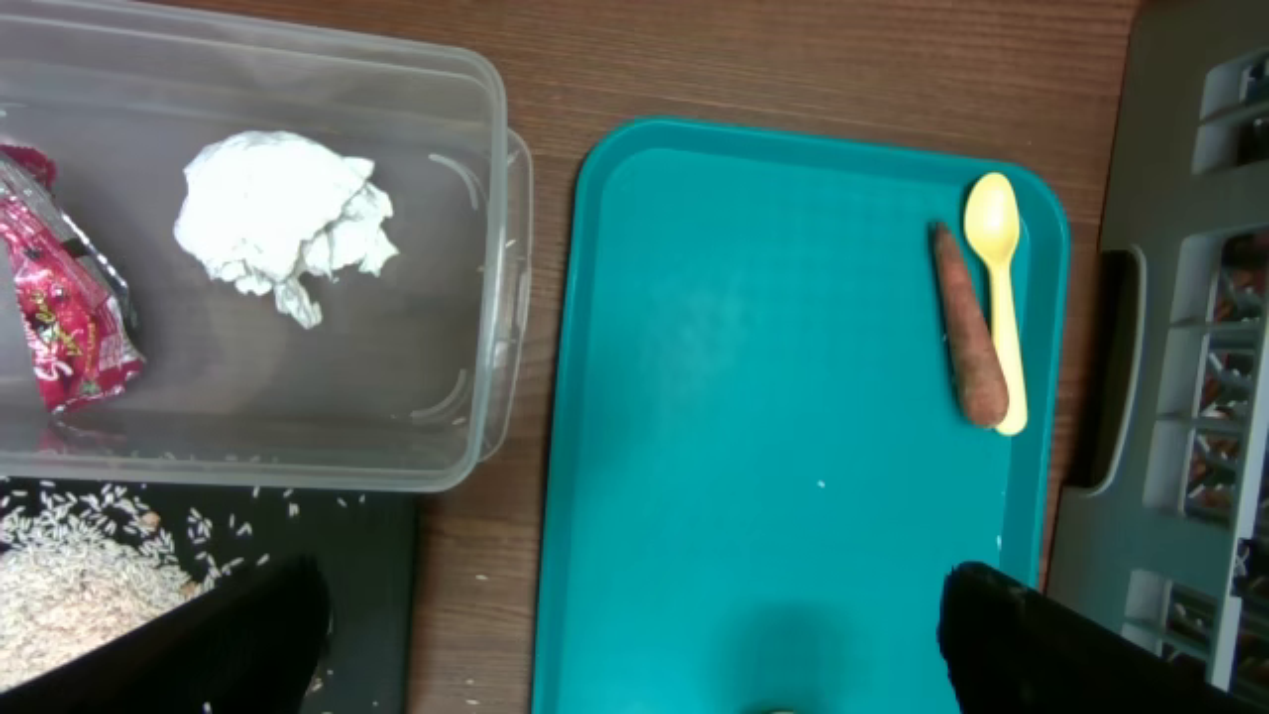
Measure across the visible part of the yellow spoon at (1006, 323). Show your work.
Physical span ≈ 15.7 cm
Edge pixels: (985, 176), (1021, 429)
Span in the image = √((1021 - 985)² + (429 - 176)²) = 256 px
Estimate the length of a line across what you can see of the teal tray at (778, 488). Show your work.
Physical span ≈ 30.2 cm
Edge pixels: (556, 412), (1046, 456)
Span in the image = √((1046 - 556)² + (456 - 412)²) = 492 px
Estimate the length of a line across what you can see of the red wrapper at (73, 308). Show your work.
Physical span ≈ 13.5 cm
Edge pixels: (33, 150), (97, 400)
Span in the image = √((97 - 33)² + (400 - 150)²) = 258 px
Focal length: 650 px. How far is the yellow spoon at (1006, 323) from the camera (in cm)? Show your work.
Depth = focal length · physical span / span in the image = 650 · 15.7 / 256 = 39.9 cm
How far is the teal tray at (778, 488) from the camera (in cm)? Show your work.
Depth = focal length · physical span / span in the image = 650 · 30.2 / 492 = 39.9 cm
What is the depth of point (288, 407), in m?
0.356
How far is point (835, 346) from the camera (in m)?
0.389
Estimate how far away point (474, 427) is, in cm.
26.8
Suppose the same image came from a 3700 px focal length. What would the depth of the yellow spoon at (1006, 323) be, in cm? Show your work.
Depth = focal length · physical span / span in the image = 3700 · 15.7 / 256 = 226.9 cm
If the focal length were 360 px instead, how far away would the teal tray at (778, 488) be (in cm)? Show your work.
Depth = focal length · physical span / span in the image = 360 · 30.2 / 492 = 22.1 cm
